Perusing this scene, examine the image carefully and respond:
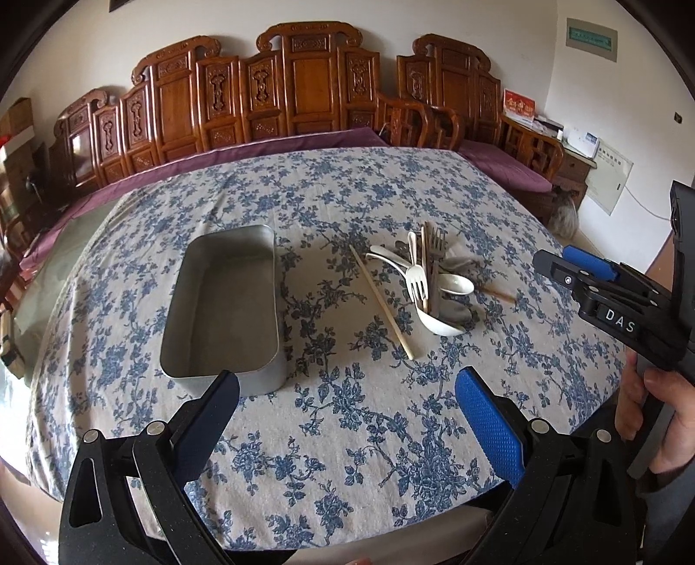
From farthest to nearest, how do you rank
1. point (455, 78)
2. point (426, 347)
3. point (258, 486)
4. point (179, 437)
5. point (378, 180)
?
1. point (455, 78)
2. point (378, 180)
3. point (426, 347)
4. point (258, 486)
5. point (179, 437)

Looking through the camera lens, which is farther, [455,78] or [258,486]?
[455,78]

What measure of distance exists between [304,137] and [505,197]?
94.2cm

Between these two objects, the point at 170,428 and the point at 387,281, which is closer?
the point at 170,428

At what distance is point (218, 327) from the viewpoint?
0.292 meters

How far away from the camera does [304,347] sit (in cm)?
28.2

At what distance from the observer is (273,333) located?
0.290 metres

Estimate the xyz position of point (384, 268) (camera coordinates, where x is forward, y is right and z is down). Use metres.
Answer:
(0.364, 0.052, -0.038)

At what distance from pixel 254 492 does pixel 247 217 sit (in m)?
0.421

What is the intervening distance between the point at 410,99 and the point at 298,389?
1424 mm

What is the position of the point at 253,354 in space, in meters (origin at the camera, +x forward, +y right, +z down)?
(0.272, -0.101, 0.064)

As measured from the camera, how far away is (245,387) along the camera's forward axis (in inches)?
8.72

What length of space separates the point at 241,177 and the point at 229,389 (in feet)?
1.970

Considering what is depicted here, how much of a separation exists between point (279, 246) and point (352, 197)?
0.191 metres

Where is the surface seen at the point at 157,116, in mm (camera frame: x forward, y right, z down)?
(880, -982, -928)

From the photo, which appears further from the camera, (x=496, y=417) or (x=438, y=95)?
(x=438, y=95)

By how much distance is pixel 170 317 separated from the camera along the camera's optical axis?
0.237m

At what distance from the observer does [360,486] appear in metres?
0.190

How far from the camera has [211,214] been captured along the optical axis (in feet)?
1.482

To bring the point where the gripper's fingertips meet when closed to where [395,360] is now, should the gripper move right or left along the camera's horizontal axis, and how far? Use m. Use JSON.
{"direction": "right", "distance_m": 0.051}

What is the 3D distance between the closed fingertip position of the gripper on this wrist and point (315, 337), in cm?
16.4

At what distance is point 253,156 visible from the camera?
0.950 m

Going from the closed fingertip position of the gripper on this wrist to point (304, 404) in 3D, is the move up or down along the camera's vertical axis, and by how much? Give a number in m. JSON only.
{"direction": "down", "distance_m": 0.070}

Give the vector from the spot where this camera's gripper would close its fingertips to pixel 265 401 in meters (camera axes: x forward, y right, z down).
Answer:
(0.109, -0.080, 0.069)

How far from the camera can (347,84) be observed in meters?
1.035

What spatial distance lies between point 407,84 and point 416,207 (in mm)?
1144

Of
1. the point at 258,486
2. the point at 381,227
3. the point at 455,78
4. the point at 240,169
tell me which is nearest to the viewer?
the point at 258,486
